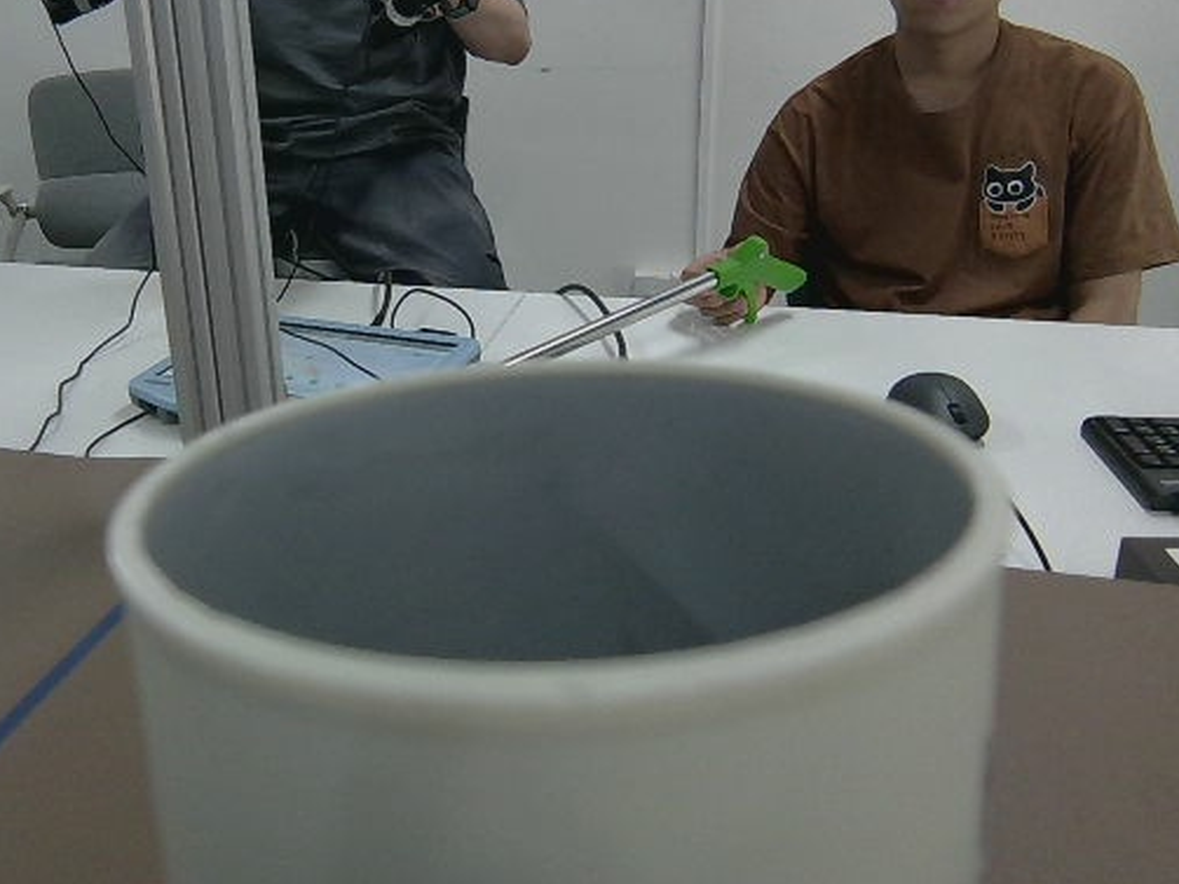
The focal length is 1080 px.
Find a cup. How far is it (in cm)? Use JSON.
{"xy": [568, 622], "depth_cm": 16.0}
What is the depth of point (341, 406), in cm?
14.9
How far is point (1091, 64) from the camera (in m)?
1.34
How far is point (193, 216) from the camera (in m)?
0.63
